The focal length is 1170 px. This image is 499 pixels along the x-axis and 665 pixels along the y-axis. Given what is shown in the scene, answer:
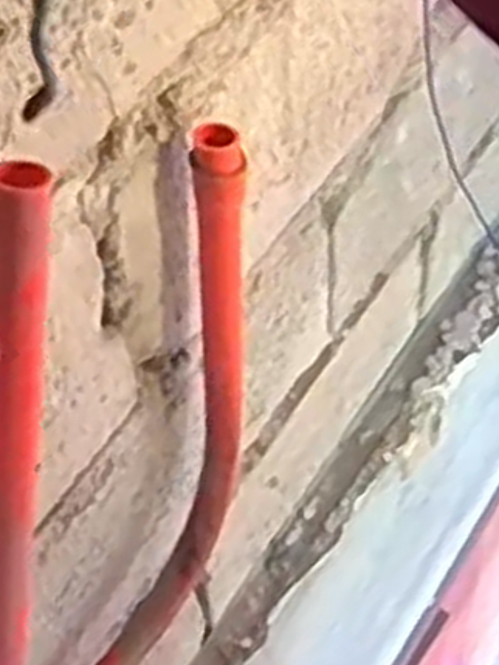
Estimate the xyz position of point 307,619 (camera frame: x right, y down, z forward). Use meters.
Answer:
(0.095, 0.459, 1.899)

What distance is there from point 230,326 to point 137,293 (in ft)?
0.232

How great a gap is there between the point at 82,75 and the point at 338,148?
356 millimetres

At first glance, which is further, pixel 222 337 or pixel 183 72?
pixel 222 337

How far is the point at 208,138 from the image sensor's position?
24.83 inches

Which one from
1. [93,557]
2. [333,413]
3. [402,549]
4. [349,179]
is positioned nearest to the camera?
[93,557]

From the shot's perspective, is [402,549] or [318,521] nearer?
[318,521]

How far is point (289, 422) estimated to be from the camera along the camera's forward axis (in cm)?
107.4

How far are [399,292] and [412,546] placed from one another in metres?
0.877

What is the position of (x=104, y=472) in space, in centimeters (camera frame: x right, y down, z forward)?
(-9.3, 9.0, 77.3)

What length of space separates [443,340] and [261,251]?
1.879 ft

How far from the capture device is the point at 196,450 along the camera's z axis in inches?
33.61

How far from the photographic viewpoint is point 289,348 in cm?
97.4

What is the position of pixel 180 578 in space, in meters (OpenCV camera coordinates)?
(-0.050, 0.180, 0.875)

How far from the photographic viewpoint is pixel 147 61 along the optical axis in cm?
58.3

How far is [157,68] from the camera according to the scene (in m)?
0.592

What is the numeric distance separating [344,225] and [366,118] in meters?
0.099

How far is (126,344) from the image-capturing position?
0.723m

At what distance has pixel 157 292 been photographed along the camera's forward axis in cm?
71.5

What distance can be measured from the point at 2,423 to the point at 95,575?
1.084 feet

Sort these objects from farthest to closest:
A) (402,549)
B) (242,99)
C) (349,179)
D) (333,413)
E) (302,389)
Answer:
(402,549) > (333,413) > (302,389) > (349,179) > (242,99)

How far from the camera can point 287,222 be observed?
848 mm

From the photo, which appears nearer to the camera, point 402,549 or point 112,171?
point 112,171
